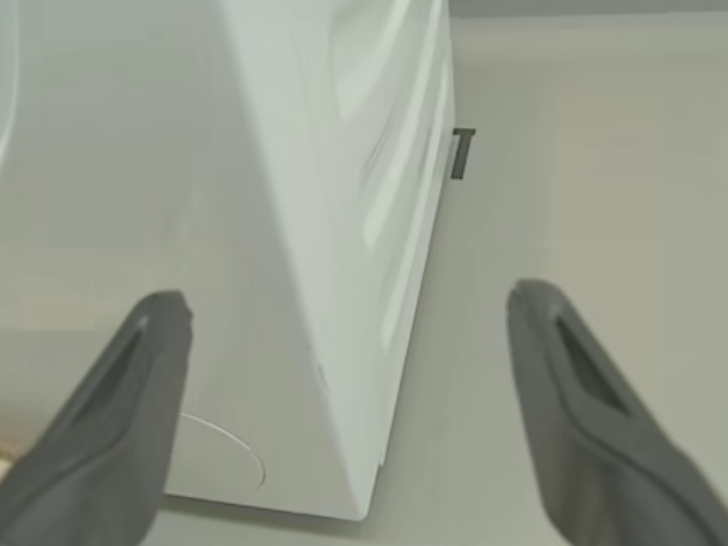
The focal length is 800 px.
The estimated depth of pixel (65, 155) from the camera is twelve inches.
The estimated depth of pixel (696, 511) from the camera is three inches.
The estimated depth of pixel (148, 12) from the camera is ten inches.
The estimated depth of pixel (554, 267) from the camera is twenty-six inches.
The estimated depth of pixel (283, 400) from the camera is sixteen inches.
The estimated depth of pixel (678, 91) from the camera is thirty-two inches.
